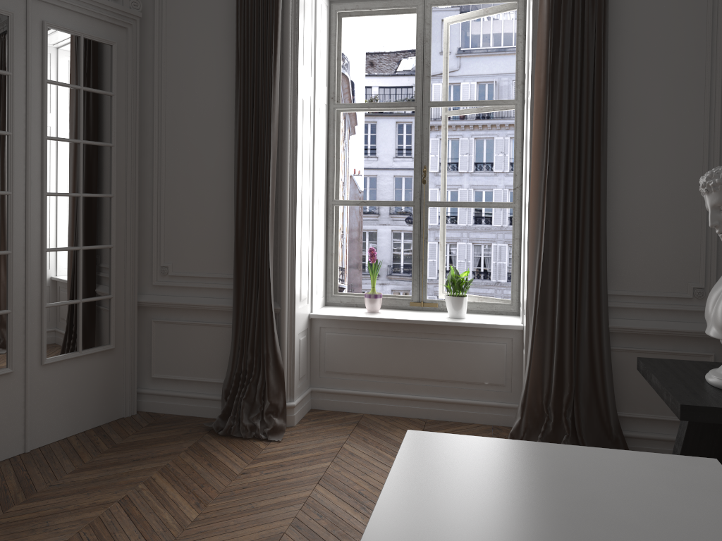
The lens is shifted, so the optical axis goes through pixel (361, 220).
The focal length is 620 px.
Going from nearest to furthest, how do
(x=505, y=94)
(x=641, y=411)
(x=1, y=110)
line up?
(x=1, y=110)
(x=641, y=411)
(x=505, y=94)

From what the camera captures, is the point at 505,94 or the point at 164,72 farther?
the point at 505,94

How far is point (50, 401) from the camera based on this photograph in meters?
3.75

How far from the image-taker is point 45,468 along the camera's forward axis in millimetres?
3404

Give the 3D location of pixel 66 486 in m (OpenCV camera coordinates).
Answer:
(-1.51, 1.37, 3.20)

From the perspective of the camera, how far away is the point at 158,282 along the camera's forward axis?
435 centimetres

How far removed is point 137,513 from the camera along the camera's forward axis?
2924mm

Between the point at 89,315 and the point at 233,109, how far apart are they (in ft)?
5.35

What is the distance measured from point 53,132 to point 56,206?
44cm

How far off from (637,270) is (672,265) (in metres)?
0.19

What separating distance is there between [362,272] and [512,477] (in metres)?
5.94

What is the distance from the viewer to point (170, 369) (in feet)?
14.2

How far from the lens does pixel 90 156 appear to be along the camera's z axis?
156 inches

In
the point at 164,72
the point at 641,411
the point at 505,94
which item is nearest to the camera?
the point at 641,411

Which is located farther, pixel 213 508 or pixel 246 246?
pixel 246 246

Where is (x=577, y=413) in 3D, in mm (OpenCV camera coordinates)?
(1233, 1108, 3557)

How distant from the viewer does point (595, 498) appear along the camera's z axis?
1537 millimetres

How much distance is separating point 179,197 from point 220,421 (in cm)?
152

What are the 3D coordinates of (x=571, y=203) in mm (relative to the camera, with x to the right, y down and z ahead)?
(1211, -92, 3587)

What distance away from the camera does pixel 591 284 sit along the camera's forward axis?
363cm

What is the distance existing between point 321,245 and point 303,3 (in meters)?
1.72

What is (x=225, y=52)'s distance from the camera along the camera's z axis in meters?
4.21
